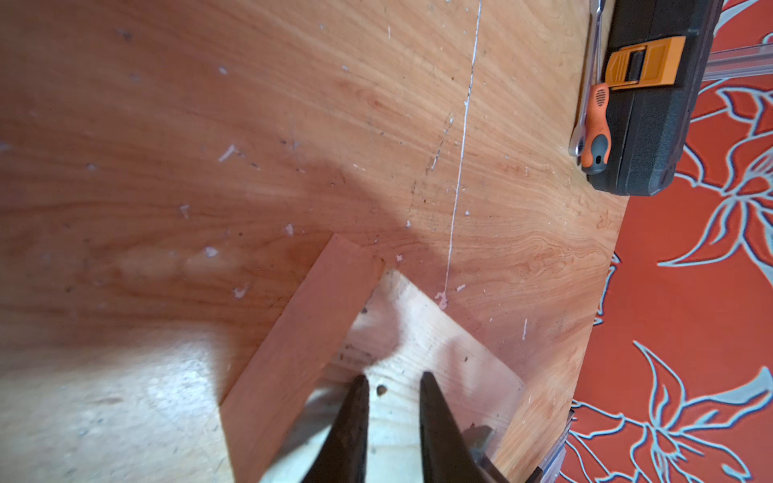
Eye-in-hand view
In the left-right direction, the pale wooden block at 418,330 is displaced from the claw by 1.1 cm to the right.
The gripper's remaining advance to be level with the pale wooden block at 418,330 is 1.7 cm.
